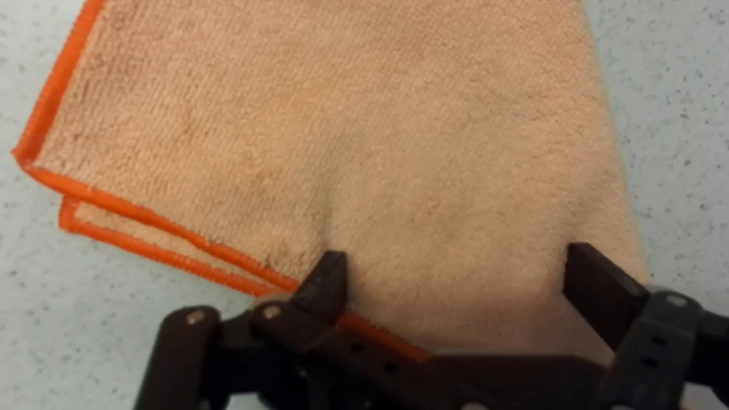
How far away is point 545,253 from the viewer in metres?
0.155

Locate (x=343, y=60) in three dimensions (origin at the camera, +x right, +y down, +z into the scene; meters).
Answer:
(-0.008, -0.051, 0.144)

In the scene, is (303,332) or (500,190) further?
(500,190)

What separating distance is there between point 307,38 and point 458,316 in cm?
11.3

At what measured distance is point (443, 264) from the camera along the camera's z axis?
0.502 ft

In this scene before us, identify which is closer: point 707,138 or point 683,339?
point 683,339

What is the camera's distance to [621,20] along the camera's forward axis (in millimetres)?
149

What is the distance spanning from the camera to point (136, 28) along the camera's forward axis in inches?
5.37

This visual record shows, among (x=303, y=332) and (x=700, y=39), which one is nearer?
(x=303, y=332)

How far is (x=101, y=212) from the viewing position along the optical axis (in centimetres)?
14.2

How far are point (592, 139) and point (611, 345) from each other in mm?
71

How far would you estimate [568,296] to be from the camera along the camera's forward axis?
0.157 metres

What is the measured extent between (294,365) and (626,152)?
139 mm

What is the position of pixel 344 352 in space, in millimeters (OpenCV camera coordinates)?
(-5, 31, 89)

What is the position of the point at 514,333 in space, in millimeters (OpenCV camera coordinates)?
(57, 48, 160)

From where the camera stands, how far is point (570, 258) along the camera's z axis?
0.154 m

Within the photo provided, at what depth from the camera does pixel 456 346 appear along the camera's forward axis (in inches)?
6.26

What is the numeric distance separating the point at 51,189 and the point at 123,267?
0.113ft

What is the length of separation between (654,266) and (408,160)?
10.5 cm

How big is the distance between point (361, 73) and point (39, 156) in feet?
0.358

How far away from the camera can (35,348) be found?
15.2 centimetres
